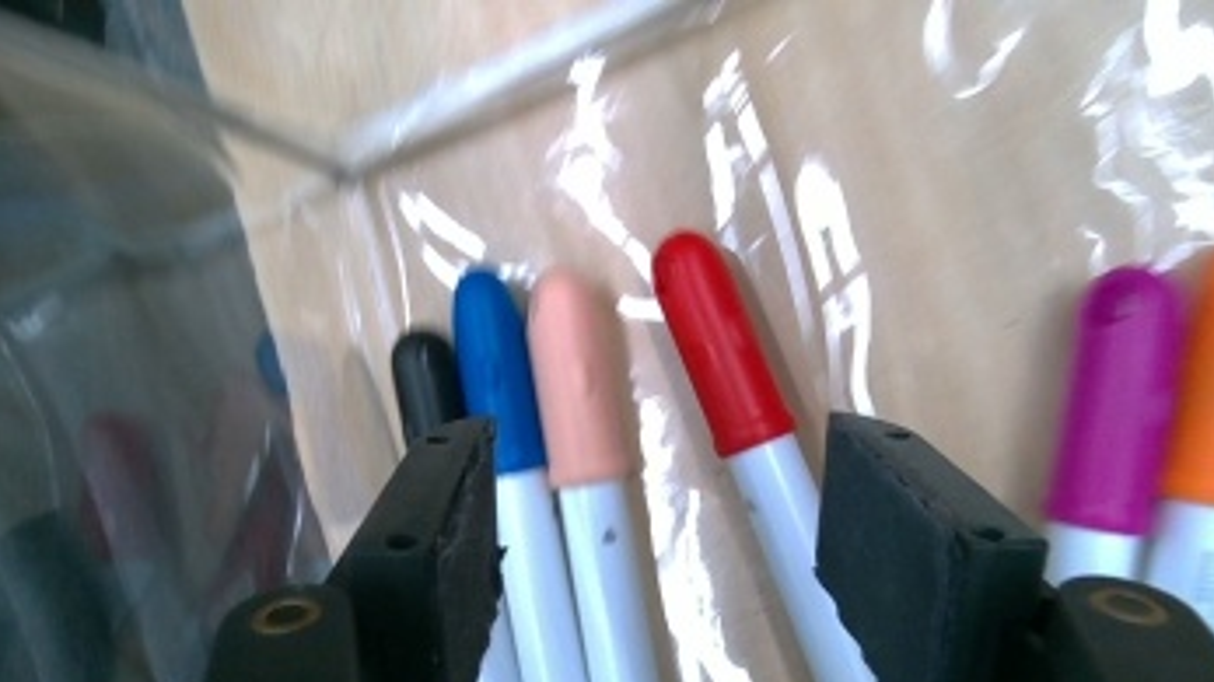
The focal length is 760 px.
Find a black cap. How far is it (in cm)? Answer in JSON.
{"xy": [428, 382], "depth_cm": 17.1}
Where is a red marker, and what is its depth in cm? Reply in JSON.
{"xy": [750, 435], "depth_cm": 15.1}
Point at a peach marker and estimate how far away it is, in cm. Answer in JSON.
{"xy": [586, 421], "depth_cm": 16.1}
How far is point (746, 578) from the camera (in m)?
0.165
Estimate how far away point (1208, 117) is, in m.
0.139
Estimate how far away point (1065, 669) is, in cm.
6.4
